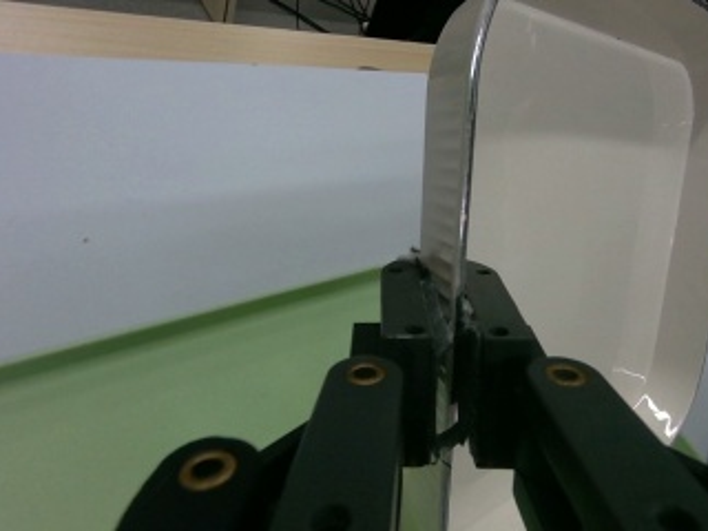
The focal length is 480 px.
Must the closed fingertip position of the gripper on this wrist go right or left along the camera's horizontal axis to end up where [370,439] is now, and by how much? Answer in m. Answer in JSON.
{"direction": "left", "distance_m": 0.018}

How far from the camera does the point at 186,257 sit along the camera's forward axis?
0.280m

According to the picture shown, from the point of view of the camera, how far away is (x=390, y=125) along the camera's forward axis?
435 millimetres

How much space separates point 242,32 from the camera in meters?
0.479

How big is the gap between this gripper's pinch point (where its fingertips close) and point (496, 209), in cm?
3.3

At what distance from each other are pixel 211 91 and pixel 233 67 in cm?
4.6

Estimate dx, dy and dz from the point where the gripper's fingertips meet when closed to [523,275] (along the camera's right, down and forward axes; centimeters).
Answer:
(3.0, -0.4, 2.7)

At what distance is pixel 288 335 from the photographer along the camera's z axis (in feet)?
0.873

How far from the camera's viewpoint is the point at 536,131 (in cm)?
13.2

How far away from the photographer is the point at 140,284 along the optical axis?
260mm

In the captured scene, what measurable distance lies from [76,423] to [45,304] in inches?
2.52

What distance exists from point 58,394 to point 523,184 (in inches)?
8.17

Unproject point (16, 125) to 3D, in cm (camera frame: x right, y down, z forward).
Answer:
(-20.0, -8.4, 30.1)

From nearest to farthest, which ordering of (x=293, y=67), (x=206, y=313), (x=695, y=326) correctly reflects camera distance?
(x=695, y=326), (x=206, y=313), (x=293, y=67)

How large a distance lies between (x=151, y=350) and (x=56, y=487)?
0.066 m

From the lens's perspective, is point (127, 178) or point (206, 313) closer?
point (206, 313)

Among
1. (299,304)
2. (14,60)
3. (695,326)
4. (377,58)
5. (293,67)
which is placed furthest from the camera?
(377,58)

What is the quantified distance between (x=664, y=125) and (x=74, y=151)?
313 mm

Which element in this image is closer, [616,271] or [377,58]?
[616,271]

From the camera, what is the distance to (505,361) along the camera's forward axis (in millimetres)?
71

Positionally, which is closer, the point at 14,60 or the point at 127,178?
the point at 127,178

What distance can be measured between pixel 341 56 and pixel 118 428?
1.392 feet

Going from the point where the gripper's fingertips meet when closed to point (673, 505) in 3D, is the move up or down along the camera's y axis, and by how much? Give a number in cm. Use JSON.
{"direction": "down", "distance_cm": 1.7}

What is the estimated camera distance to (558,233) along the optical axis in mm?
145

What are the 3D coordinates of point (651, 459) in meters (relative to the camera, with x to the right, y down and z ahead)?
(0.032, 0.021, 0.049)

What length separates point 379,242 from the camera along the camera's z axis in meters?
0.338

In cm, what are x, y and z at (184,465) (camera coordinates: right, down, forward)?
(-1.9, 2.3, 5.6)
